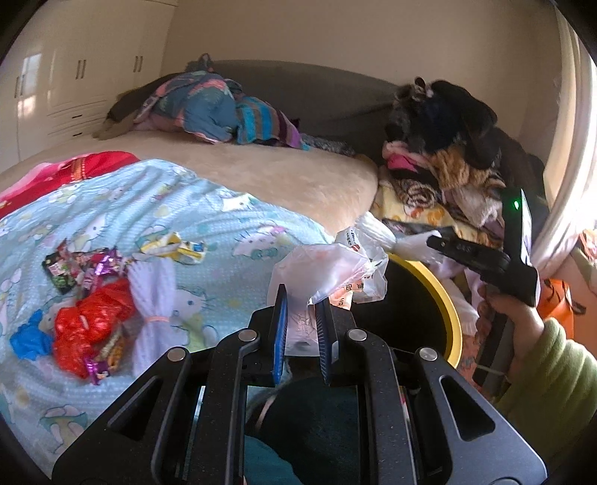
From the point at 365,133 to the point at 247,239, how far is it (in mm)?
1358

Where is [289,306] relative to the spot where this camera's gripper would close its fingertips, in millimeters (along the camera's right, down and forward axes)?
(-4, -1, -21)

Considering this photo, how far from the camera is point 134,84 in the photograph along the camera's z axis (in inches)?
70.75

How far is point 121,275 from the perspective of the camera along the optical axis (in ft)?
0.748

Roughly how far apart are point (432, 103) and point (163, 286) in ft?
3.964

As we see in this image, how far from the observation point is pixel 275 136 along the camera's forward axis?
43.99 inches

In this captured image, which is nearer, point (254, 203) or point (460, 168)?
point (254, 203)

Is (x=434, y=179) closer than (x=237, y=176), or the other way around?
(x=237, y=176)

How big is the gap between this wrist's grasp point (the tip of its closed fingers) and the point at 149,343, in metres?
0.151

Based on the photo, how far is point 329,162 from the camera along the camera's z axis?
3.541 ft

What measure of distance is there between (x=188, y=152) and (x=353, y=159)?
91.0 cm

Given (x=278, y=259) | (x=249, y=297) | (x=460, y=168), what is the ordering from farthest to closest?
1. (x=460, y=168)
2. (x=278, y=259)
3. (x=249, y=297)

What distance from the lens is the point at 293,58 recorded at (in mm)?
1531

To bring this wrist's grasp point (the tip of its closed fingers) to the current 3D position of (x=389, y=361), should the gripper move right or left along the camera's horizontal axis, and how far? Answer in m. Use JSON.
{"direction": "right", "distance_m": 0.029}

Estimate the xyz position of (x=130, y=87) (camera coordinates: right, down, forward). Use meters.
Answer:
(-2.040, -1.829, 1.763)

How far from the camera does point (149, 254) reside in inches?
11.72

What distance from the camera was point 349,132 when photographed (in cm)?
144.8

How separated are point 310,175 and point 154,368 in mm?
833

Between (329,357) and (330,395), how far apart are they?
178 mm

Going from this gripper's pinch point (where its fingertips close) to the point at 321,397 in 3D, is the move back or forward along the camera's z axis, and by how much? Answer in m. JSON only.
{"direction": "forward", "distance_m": 0.064}

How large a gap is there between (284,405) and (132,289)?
0.207 meters

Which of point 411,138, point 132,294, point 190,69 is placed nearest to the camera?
point 132,294

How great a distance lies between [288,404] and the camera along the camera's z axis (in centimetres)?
19.6

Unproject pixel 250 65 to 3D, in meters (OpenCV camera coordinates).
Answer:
(-0.418, -1.483, 1.547)

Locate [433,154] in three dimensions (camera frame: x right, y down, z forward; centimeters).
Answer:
(60.5, -37.3, 85.9)

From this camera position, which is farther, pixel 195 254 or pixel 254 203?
pixel 254 203

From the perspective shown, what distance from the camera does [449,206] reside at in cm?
92.5
